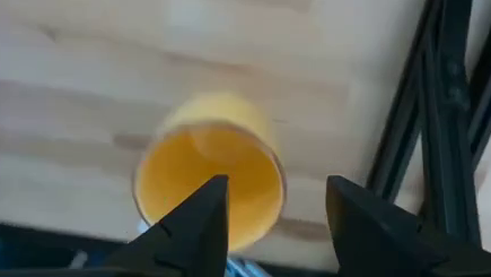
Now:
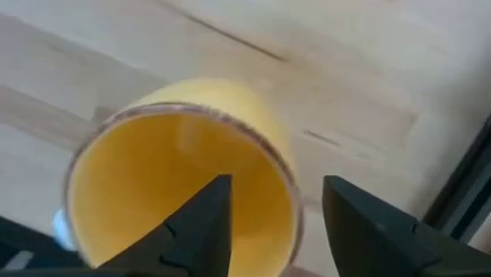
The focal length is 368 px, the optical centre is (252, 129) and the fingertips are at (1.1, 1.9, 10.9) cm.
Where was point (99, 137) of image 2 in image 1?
[146, 156]
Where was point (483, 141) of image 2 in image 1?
[398, 99]
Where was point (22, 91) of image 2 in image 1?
[61, 136]
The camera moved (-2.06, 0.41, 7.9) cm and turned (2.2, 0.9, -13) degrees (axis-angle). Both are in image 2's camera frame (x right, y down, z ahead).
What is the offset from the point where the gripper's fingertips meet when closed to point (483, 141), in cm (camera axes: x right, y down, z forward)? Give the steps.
Match in image 1: (398, 99)
Lens distortion: small
Corrected for the turn = (398, 99) rotated by (-2.2, -0.9, 13) degrees = (393, 146)
Parallax in x = 393 - 483 = -90 px
Pixels from centre = 393 - 252 = 141 px
Depth = (focal length * move right - pixels from centre * move ahead) / parallax = (368 * (-2.06) - 141 * 7.9) / (-90) = (-758.08 - 1113.9) / (-90) = -1871.98 / (-90) = 20.8 cm
Right of the camera = (x - centre x) * depth / focal length = (483 - 252) * 20.8 / 368 = 13.1 cm
Down from the camera = (y - centre y) * depth / focal length = (141 - 129) * 20.8 / 368 = 0.7 cm
Offset = (right, down, depth) - fingertips = (13.1, 0.7, 20.8) - (1.1, 1.9, 10.9) = (12.0, -1.2, 9.9) cm
Between the fingers? no
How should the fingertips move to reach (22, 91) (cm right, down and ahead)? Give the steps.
Match in image 1: (61, 136)
Lens distortion: small
Corrected for the turn = (61, 136) rotated by (-2.2, -0.9, 13) degrees = (56, 106)
Parallax in x = 56 - 22 = 34 px
Pixels from centre = 56 - 252 = -196 px
Depth = (focal length * move right - pixels from centre * move ahead) / parallax = (368 * (-2.06) - (-196) * 7.9) / 34 = (-758.08 - (-1548.4)) / 34 = 790.32 / 34 = 23.2 cm
Right of the camera ≈ -14.7 cm
Down from the camera ≈ -2.5 cm
Offset = (right, down, depth) - fingertips = (-14.7, -2.5, 23.2) - (1.1, 1.9, 10.9) = (-15.8, -4.4, 12.3) cm
Between the fingers? no
